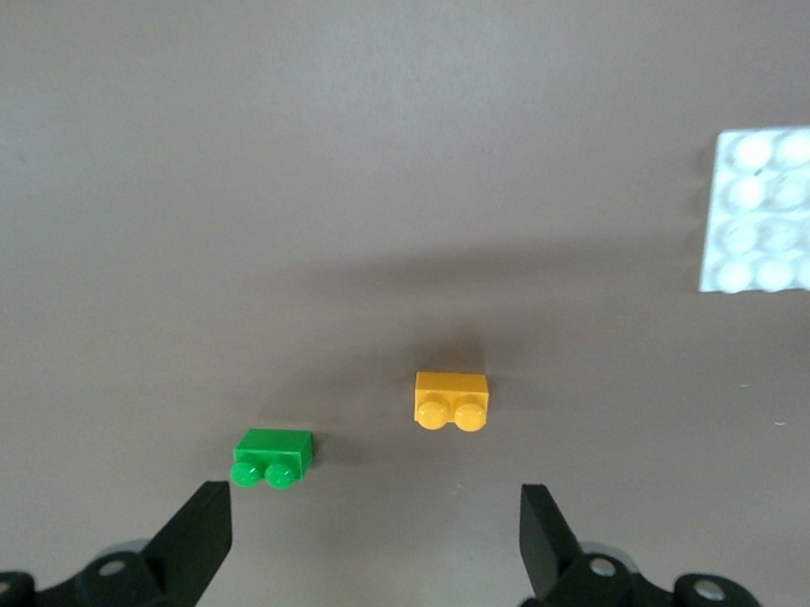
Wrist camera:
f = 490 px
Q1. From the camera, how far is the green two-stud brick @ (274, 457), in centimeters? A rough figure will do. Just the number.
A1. 44

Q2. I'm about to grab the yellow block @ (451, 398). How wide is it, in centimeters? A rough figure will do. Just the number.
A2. 6

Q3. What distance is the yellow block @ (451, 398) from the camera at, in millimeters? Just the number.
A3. 418

